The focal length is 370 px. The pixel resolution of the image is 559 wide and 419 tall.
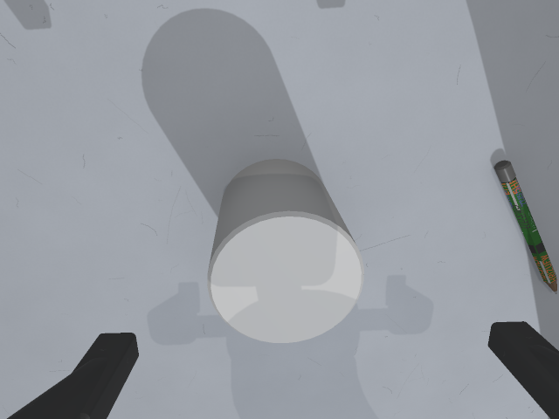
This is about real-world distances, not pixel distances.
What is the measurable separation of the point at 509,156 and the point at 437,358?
0.428 ft

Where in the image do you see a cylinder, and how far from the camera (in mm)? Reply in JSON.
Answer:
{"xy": [282, 256], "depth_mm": 119}

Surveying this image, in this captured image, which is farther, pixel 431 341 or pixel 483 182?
pixel 431 341

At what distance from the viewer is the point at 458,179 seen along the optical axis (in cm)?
18.1

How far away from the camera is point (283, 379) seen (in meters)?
0.227

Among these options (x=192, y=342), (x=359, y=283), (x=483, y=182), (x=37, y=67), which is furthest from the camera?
(x=192, y=342)

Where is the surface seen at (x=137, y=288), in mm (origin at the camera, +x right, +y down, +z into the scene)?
(-75, 42, 193)

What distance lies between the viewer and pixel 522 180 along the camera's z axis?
184 millimetres

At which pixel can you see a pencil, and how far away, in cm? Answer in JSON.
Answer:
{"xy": [526, 222], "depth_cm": 18.6}

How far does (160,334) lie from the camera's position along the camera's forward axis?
0.206 m

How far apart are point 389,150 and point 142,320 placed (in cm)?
15.8

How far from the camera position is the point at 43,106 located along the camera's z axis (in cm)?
15.4

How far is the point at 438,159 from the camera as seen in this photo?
176 millimetres

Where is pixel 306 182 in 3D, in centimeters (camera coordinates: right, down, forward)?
(1.1, -1.1, 14.6)

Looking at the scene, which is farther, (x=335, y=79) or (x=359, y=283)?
(x=335, y=79)

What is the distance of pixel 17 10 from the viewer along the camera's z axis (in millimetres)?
139

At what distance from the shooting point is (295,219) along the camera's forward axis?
0.374 feet

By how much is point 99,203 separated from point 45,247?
0.037m

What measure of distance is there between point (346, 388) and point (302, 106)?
7.05 inches
